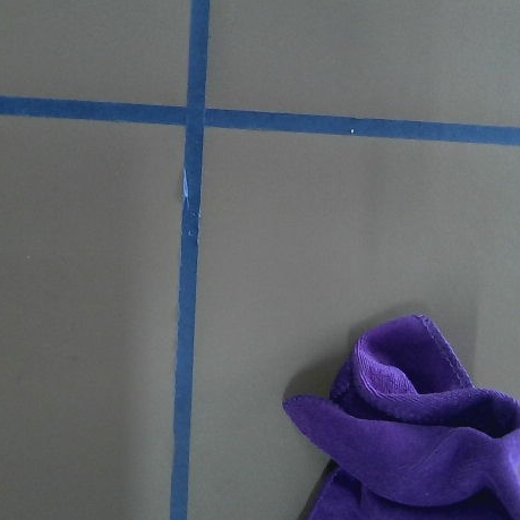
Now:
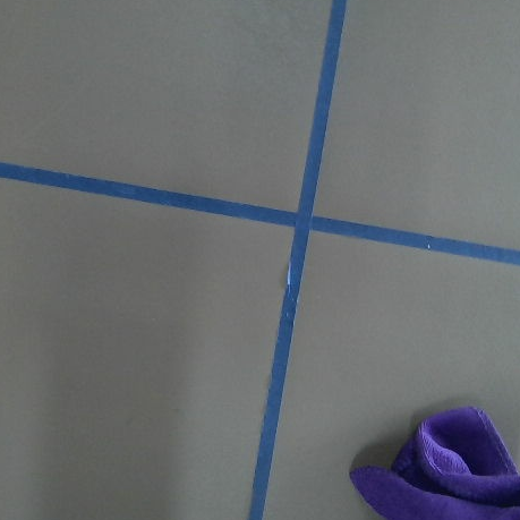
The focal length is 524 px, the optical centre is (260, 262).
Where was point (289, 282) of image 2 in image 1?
[186, 194]
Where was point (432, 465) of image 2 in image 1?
[367, 387]
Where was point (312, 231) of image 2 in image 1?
[207, 128]
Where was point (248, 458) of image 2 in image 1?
[165, 401]
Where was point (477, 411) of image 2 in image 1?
[422, 319]
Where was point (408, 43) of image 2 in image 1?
out of view
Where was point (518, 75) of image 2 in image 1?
out of view
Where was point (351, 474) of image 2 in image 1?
[284, 405]
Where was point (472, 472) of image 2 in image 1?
[418, 391]
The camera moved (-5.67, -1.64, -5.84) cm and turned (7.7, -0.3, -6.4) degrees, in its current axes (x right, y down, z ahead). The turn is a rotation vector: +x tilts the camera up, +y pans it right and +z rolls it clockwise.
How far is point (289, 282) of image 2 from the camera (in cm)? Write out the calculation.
In image 1: (186, 194)
Lens distortion: small
With the camera's turn undone = (186, 194) rotated by (-7.7, 0.3, 6.4) degrees = (194, 257)
Disparity in x = 194 - 289 = -95 px
Pixels from centre = 194 - 260 = -66 px
Depth = (focal length × move right - pixels from centre × move ahead) / disparity = (524 × (-5.67) - (-66) × (-5.84)) / (-95) = (-2971.08 - 385.44) / (-95) = -3356.52 / (-95) = 35.3 cm
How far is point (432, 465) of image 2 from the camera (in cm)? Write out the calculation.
In image 1: (367, 387)
Lens distortion: small
With the camera's turn undone = (367, 387) rotated by (-7.7, 0.3, 6.4) degrees = (355, 476)
Disparity in x = 355 - 432 = -77 px
Pixels from centre = 355 - 260 = 95 px
Depth = (focal length × move right - pixels from centre × move ahead) / disparity = (524 × (-5.67) - 95 × (-5.84)) / (-77) = (-2971.08 - (-554.8)) / (-77) = -2416.28 / (-77) = 31.4 cm
